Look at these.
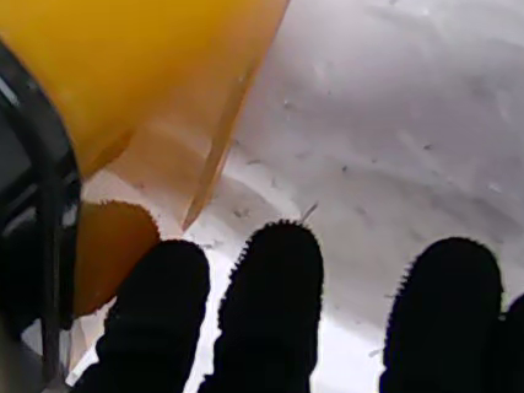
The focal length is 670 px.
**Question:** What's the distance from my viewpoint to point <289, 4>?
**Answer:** Maybe 12.7cm.

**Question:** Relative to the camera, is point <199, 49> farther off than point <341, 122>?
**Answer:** no

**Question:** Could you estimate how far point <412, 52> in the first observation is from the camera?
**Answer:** Maybe 12.0cm.

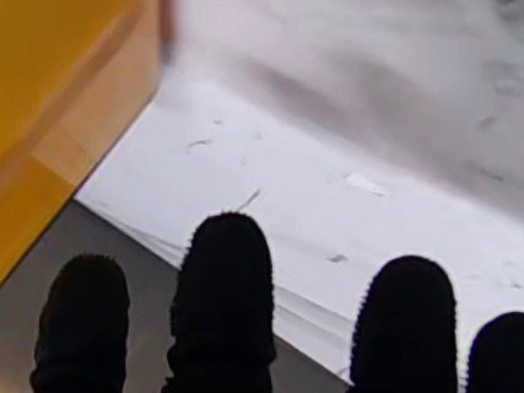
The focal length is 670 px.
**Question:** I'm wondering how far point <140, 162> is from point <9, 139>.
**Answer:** I'd say 19.3cm.

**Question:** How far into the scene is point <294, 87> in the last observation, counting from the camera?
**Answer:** That's 19.0cm.

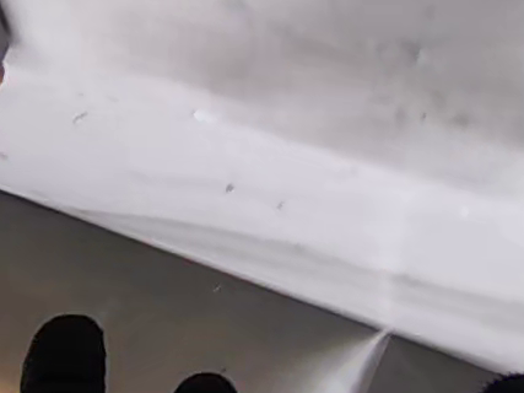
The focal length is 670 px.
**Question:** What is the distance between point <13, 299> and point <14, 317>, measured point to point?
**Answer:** They're about 1.4cm apart.

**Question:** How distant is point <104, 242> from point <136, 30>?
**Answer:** Roughly 33.3cm in a straight line.

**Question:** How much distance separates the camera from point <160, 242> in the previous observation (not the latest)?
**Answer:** 44.1cm, roughly.

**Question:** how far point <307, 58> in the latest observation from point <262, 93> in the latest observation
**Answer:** Around 3.0cm, point to point.

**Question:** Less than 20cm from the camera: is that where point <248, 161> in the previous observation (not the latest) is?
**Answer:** no

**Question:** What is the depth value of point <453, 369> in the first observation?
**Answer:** The camera is 10.8cm from point <453, 369> in the first observation.

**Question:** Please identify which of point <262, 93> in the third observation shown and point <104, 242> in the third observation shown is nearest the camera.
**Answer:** Point <262, 93> in the third observation shown.

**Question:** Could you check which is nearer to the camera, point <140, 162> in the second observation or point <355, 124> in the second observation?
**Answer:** Point <355, 124> in the second observation is closest.

